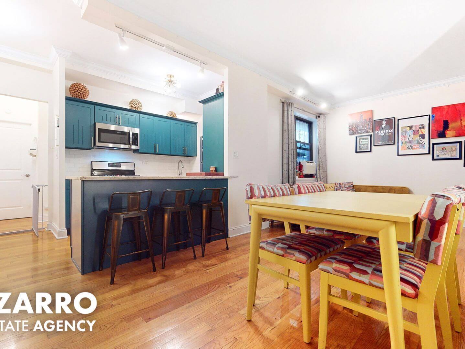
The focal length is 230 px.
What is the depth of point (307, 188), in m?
2.51
